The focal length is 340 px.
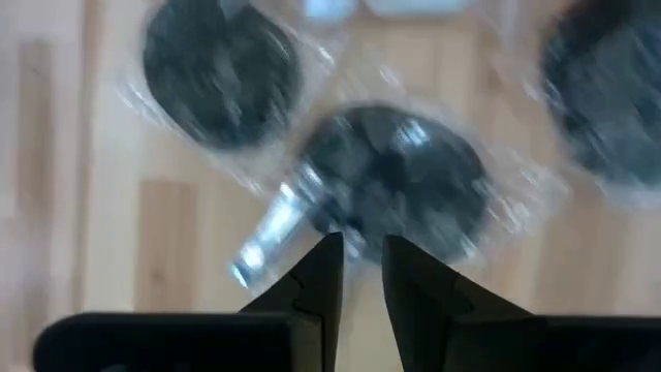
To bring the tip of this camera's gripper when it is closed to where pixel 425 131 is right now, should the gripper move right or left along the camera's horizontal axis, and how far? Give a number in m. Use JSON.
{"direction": "right", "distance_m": 0.035}

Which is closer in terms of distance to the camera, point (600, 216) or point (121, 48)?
point (600, 216)

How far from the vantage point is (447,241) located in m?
0.17

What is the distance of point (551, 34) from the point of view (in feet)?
0.50

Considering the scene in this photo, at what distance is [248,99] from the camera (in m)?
0.17

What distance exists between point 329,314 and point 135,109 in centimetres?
17.9

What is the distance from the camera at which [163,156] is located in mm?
192

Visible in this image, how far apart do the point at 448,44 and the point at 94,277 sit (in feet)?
0.80

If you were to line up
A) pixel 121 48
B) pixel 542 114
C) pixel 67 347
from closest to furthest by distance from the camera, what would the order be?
pixel 67 347, pixel 542 114, pixel 121 48

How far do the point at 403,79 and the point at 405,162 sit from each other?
43 mm

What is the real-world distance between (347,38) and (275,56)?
0.04 meters

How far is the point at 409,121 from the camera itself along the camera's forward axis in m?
0.16

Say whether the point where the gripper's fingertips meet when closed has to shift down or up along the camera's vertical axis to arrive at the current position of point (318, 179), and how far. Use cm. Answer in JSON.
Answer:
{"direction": "up", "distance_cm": 2.3}

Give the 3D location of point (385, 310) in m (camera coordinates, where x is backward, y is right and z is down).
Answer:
(-0.180, 0.030, 0.066)

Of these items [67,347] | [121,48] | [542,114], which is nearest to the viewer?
[67,347]

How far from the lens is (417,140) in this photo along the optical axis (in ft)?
0.53

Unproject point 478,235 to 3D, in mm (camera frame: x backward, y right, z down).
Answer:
(-168, 74, 24)

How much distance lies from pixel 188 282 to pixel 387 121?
14.6cm

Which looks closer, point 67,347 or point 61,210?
point 67,347

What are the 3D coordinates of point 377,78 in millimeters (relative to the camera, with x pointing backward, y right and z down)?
(-169, 24, -55)

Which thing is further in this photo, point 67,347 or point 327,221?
point 327,221

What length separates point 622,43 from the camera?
143 mm

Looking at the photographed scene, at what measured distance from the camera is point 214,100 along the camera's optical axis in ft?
0.57

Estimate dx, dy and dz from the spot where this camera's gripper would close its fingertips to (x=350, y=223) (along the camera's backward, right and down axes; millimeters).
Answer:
(-58, -1, -1)

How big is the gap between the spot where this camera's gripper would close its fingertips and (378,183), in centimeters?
5.8

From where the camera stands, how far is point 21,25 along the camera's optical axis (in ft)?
0.66

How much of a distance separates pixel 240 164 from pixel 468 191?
11.9cm
